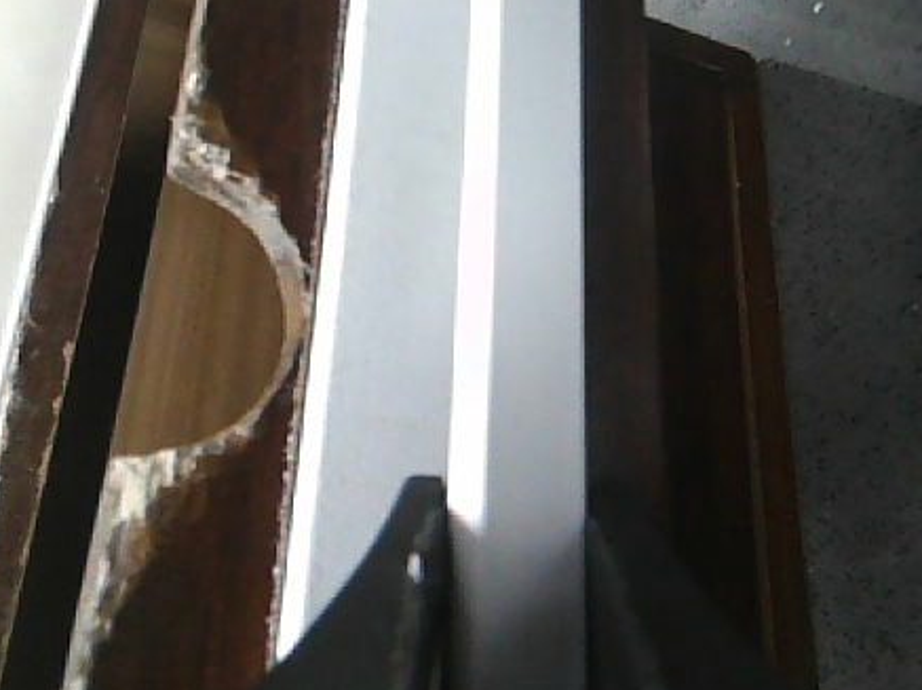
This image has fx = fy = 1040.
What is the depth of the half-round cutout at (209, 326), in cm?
13.4
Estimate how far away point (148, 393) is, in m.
0.124
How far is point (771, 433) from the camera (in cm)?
29.8
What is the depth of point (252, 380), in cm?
12.8
